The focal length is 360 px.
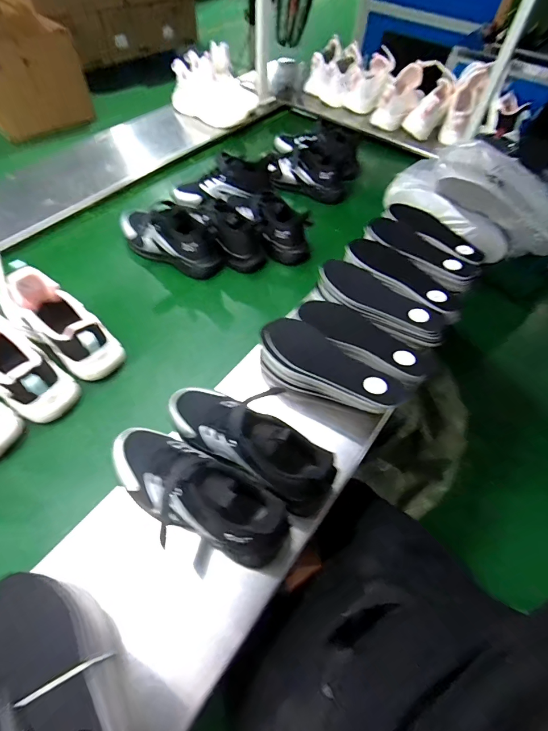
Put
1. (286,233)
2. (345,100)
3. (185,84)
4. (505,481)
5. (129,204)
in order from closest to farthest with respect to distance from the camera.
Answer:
(286,233), (129,204), (185,84), (345,100), (505,481)

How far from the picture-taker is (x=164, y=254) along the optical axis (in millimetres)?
739

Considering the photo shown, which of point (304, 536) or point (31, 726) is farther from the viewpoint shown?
point (304, 536)

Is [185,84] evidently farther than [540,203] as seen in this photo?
Yes

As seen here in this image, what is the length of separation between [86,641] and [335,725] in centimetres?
24.2

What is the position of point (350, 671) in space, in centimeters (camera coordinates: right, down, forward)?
(6.1, 24.3, 28.9)

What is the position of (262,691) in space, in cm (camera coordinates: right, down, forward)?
(-1.3, 35.4, 39.5)

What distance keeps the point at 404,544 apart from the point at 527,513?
3.729ft

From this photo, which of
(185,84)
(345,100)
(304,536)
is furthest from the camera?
(345,100)

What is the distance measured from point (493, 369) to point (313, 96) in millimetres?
1127

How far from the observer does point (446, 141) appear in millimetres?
1100

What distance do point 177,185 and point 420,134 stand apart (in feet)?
2.314

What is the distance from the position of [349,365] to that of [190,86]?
3.407ft

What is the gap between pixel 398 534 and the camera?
498mm

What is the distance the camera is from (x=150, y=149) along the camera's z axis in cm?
109.3

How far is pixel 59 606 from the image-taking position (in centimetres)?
35.8

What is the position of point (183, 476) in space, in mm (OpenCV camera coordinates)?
(-101, 123, 404)

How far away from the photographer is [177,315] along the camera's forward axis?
679 millimetres

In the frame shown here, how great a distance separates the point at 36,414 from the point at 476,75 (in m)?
1.265

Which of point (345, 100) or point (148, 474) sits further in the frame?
point (345, 100)

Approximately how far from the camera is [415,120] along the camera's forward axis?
3.426 feet

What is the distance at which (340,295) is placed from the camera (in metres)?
0.628

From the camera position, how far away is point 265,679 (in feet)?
1.316
